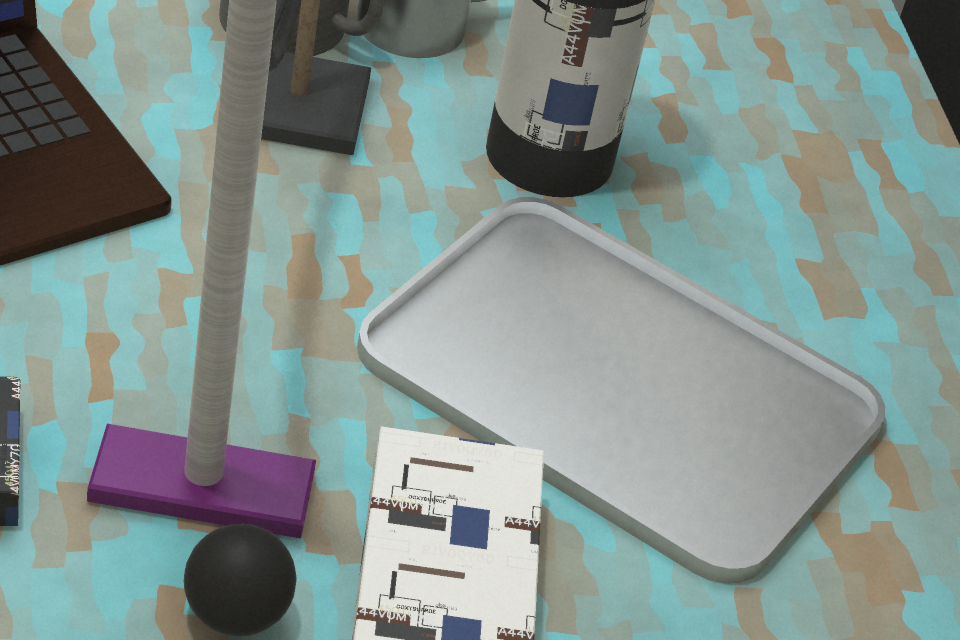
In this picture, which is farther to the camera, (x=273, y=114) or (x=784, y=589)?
(x=273, y=114)

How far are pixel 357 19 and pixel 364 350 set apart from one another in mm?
343

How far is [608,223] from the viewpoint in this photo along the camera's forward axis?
154.0 centimetres

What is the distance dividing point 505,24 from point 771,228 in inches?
10.36

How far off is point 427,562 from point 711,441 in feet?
0.76

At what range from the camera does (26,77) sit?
153.7cm

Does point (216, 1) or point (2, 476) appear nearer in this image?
point (2, 476)

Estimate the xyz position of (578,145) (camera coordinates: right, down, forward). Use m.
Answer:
(0.064, -0.114, 1.522)

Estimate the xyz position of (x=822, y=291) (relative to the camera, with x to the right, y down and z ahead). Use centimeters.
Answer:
(22.4, -1.9, 152.3)

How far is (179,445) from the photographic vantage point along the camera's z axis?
4.326 ft

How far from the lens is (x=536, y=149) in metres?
1.53

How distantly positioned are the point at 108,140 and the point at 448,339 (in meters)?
0.27

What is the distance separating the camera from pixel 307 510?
131.8 centimetres

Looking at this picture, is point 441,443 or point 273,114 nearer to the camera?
point 441,443

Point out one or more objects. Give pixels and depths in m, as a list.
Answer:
- ball (240, 580): 1.206 m

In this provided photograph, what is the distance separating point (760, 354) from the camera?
146.5 centimetres

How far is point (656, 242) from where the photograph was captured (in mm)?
1533

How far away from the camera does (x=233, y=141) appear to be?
1130 mm
